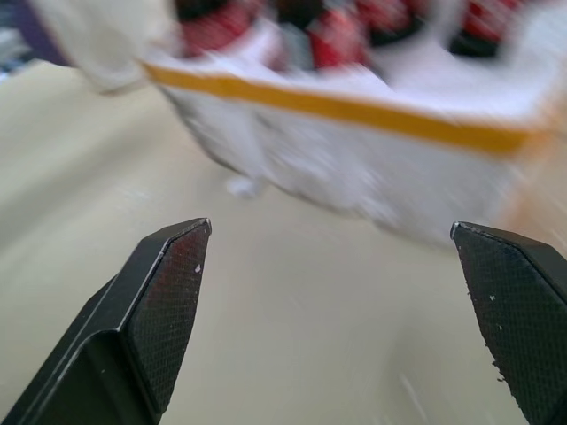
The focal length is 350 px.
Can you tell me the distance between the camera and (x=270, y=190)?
0.892ft

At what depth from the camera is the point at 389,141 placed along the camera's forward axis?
158 millimetres

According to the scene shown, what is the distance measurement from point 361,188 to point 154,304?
153mm

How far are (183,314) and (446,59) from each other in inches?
8.15

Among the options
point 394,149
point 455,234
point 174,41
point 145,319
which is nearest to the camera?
point 145,319

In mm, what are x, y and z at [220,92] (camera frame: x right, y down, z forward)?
(-35, -72, 210)

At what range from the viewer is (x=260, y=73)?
0.19 m

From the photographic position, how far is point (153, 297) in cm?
6.5

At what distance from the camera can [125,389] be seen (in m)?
0.06

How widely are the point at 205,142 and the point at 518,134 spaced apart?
0.21 meters

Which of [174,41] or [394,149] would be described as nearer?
[394,149]

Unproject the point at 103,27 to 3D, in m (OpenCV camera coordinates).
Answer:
(-0.206, -0.216, 0.406)

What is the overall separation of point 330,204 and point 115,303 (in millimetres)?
186

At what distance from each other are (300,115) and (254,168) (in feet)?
0.28

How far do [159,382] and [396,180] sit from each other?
0.474 feet

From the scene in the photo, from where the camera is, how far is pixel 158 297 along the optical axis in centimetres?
6.6

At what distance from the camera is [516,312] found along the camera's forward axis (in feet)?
0.23

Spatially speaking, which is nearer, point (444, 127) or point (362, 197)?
point (444, 127)

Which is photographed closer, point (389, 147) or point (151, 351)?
point (151, 351)

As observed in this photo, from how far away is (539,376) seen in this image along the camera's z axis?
0.07 metres

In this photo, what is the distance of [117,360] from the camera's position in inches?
2.31

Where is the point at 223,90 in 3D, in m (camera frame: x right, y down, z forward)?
(-0.033, -0.072, 0.207)

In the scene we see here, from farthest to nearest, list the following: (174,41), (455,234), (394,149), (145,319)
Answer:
(174,41) → (394,149) → (455,234) → (145,319)
